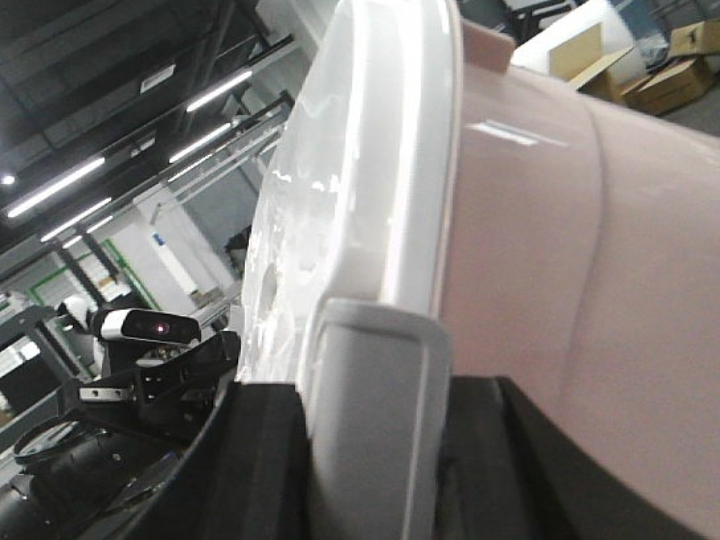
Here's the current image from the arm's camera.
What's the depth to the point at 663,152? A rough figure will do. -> Close to 0.15 m.
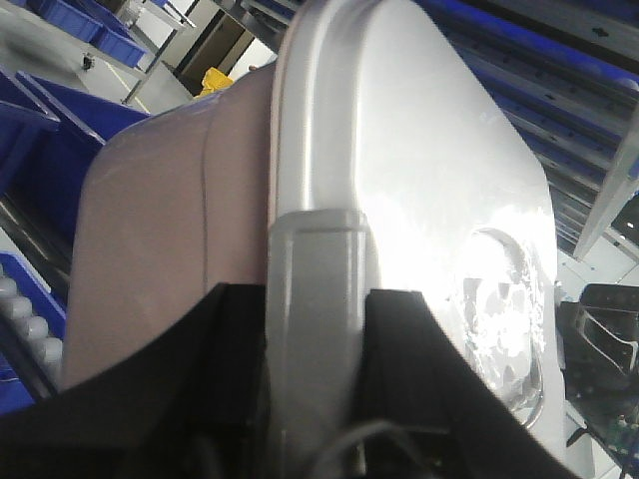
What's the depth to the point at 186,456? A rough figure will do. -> Close to 0.07 m.
